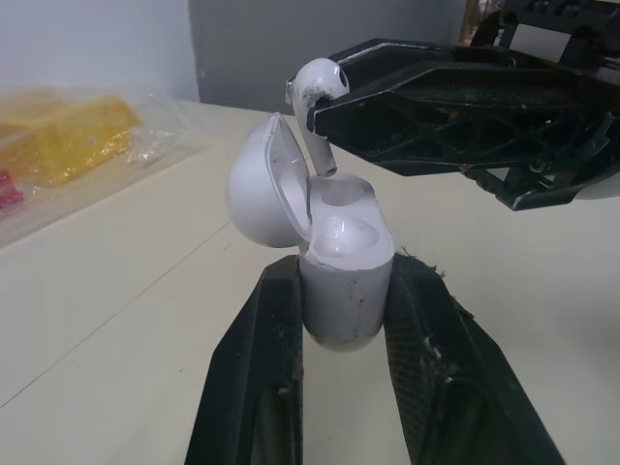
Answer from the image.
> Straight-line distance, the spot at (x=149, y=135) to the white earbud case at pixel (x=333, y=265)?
approx. 48.9 cm
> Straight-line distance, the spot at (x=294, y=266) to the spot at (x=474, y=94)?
approx. 5.8 cm
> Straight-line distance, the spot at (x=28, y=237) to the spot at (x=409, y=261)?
approx. 39.1 cm
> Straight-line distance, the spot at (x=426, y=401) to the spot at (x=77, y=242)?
approx. 36.7 cm
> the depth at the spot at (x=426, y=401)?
approx. 6.3 cm
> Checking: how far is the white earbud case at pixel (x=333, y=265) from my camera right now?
approx. 7.5 cm
